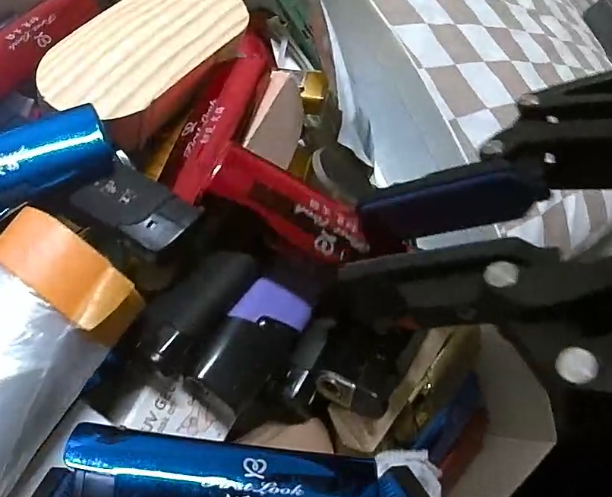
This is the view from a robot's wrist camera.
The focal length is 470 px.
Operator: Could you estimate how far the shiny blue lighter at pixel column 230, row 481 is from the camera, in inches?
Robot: It's about 3.9in away.
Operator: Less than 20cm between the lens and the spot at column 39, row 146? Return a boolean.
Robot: true
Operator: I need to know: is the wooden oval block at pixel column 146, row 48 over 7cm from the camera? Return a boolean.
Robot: true
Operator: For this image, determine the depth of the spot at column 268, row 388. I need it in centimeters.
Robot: 13.7cm from the camera.
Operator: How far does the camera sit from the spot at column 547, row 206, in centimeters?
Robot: Close to 29.3cm.
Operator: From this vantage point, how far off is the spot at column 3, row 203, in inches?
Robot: It's about 4.1in away.
